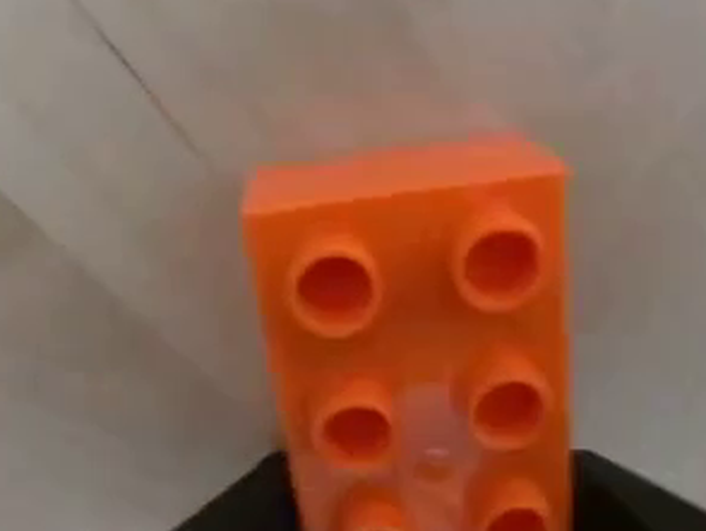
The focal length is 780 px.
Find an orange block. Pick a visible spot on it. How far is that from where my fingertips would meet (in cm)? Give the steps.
Where the fingertips would meet: at (431, 480), depth: about 10.9 cm
Orange block: at (409, 236), depth: about 7.8 cm
Ahead = object depth - fingertip depth = 7.8 - 10.9 = -3.1 cm
Right of the fingertips: about -0.5 cm
Down from the fingertips: about -3.0 cm
Distance = sqrt(ahead^2 + right^2 + down^2) = sqrt((-3.1)^2 + (-0.5)^2 + (-3.0)^2) = 4.3 cm
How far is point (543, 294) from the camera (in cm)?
8.1
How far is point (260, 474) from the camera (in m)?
0.09
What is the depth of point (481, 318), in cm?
8.1
